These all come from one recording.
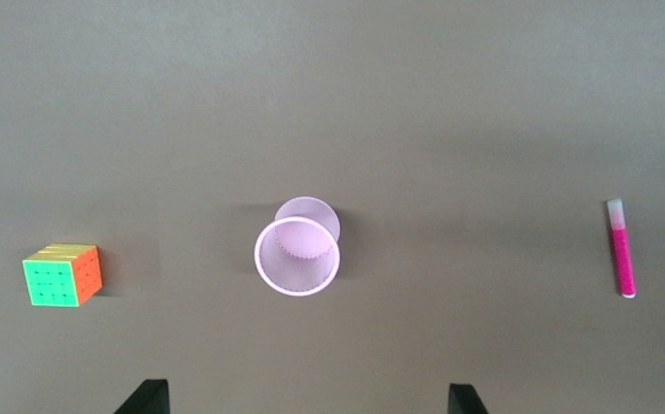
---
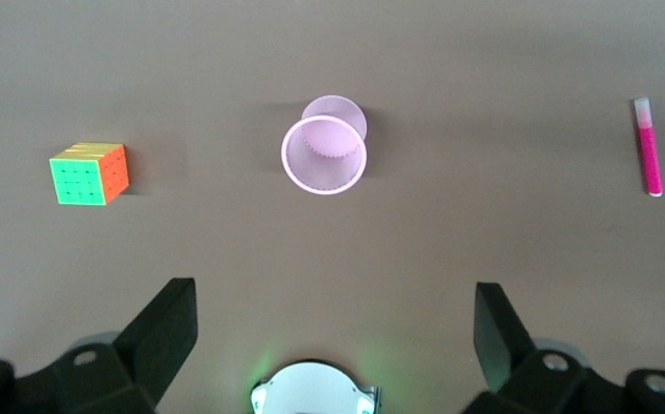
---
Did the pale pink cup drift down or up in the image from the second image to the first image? Down.
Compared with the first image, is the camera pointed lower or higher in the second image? Lower.
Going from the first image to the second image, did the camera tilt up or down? Down.
